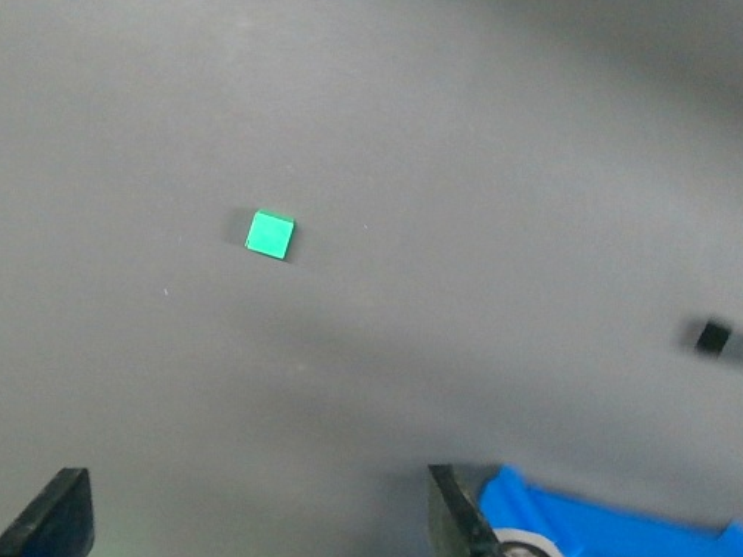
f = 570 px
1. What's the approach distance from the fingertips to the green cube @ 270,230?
396 millimeters
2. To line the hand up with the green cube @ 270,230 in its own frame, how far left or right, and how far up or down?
left by 15 millimeters, up by 83 millimeters
